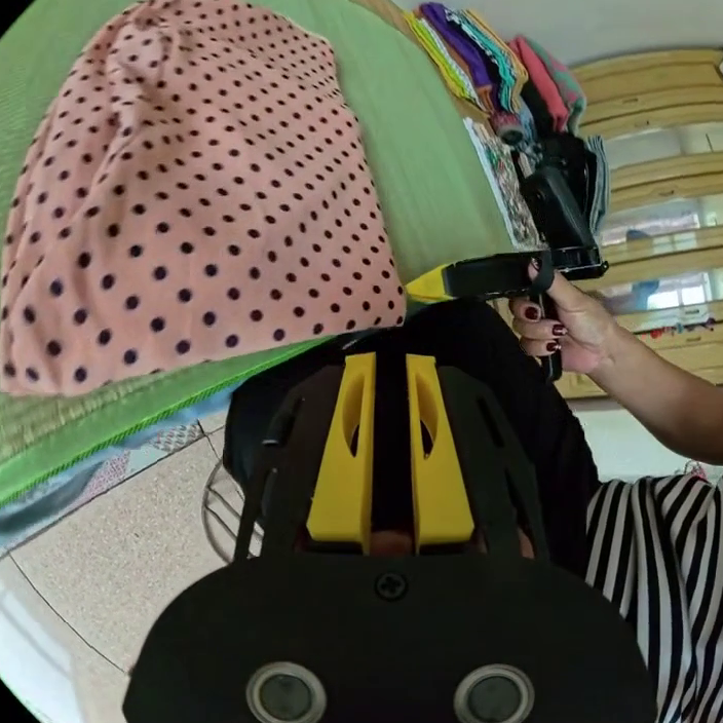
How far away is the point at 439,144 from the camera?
18.40 inches

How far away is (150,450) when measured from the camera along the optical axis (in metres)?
0.64

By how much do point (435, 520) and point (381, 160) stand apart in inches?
15.77

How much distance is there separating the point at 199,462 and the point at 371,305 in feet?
2.46

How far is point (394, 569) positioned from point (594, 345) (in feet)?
0.88

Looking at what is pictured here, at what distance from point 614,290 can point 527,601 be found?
2.05 m

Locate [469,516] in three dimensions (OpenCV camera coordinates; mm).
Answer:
(26, 39, 62)

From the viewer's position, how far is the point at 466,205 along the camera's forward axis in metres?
0.49

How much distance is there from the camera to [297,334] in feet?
0.60

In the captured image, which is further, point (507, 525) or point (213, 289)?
point (213, 289)

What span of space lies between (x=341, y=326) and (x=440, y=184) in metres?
0.38

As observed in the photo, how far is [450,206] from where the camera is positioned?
17.10 inches

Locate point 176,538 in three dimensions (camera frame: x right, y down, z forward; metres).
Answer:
(-0.536, 0.485, 0.632)

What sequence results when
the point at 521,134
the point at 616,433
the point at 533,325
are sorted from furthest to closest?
the point at 616,433
the point at 521,134
the point at 533,325

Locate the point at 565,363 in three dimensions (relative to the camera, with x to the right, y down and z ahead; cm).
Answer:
(19.6, 0.0, 23.5)

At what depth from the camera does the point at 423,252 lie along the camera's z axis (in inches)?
14.05

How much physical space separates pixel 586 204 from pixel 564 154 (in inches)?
8.94

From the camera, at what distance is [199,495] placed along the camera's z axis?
0.70 meters

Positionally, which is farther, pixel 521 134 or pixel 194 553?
pixel 521 134

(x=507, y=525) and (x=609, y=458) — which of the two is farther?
(x=609, y=458)

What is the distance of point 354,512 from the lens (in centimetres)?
6.6

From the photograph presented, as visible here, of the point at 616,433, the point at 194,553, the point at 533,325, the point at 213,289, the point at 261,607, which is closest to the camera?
the point at 261,607

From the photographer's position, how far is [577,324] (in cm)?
20.5
